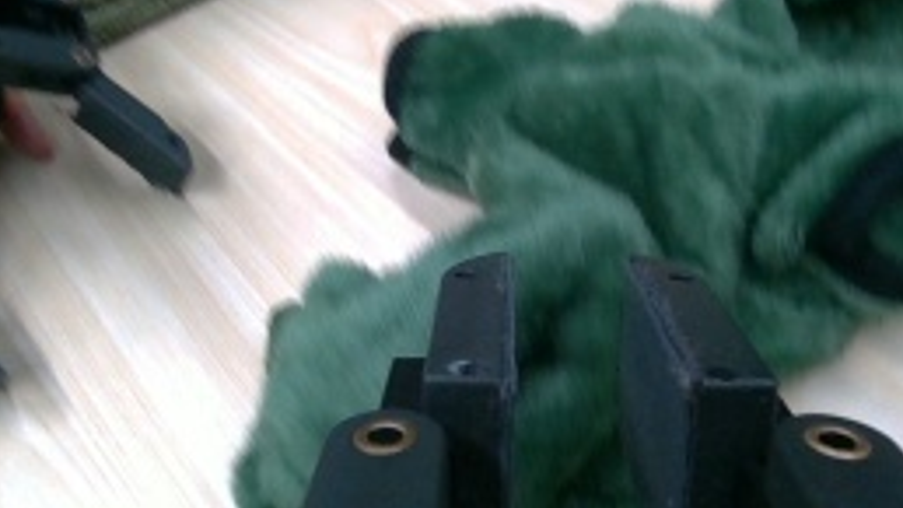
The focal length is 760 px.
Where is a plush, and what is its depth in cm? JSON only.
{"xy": [771, 138], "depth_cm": 16.9}
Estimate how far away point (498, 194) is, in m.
0.184
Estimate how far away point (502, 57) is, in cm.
21.5
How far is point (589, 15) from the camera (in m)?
0.298
